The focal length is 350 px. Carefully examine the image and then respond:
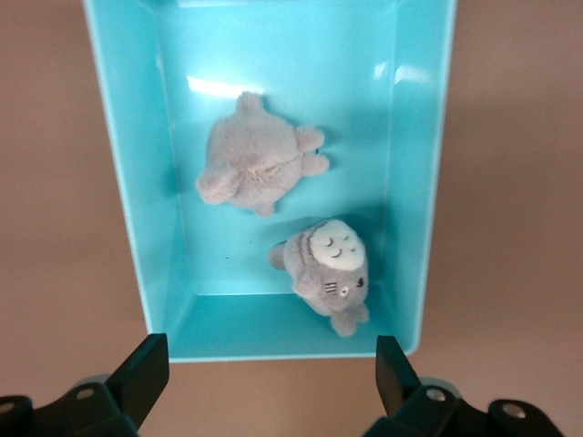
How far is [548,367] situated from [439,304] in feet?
0.600

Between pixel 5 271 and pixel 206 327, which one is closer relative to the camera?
pixel 206 327

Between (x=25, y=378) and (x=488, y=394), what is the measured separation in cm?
60.1

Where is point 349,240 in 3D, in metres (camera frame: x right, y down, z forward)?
(0.053, 0.018, 0.340)

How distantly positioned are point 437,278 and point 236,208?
0.243 meters

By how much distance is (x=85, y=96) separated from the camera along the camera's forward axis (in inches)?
13.25

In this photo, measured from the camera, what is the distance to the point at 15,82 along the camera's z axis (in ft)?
1.086

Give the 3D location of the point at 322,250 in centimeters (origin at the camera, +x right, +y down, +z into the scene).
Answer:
(2.6, 2.6, 32.8)

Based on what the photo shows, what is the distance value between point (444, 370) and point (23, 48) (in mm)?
579

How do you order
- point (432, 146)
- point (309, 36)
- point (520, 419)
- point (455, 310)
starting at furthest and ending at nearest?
point (455, 310), point (309, 36), point (432, 146), point (520, 419)

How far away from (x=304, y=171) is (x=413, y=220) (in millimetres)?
107

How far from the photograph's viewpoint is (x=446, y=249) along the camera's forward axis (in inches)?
15.60

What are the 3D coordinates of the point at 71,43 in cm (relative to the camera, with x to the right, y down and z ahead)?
(-20.5, -16.5, 32.1)

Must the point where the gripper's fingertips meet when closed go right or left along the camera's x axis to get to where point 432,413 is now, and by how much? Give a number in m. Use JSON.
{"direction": "right", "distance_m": 0.049}

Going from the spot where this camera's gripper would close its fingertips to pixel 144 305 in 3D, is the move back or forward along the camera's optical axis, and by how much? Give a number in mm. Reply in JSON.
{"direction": "forward", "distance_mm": 135}

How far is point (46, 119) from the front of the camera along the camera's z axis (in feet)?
1.123

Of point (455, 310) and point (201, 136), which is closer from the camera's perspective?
point (201, 136)

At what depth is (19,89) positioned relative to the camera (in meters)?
0.333

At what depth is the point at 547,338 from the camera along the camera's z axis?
437mm

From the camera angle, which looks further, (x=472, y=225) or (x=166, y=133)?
(x=472, y=225)

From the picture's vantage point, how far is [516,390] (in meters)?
0.465

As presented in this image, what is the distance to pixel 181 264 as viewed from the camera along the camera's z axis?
37.6cm

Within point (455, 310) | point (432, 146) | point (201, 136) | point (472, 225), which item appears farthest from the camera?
point (455, 310)

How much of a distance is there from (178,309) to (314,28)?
304mm

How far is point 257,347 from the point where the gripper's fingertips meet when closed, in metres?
0.178

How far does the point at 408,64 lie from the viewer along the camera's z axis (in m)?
0.302

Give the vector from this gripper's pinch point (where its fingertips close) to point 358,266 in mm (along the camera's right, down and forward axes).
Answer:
(71, -21, 172)
